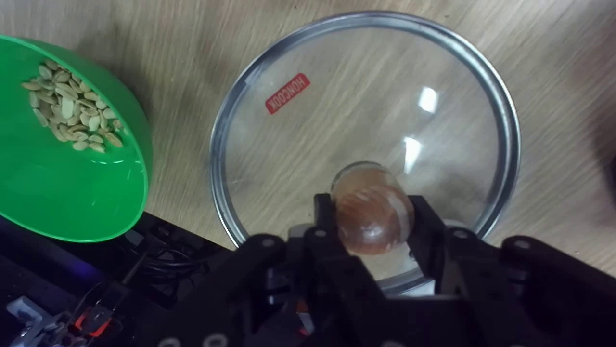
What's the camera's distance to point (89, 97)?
264 mm

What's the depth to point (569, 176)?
267 mm

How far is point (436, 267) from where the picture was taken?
135 mm

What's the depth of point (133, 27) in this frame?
245 mm

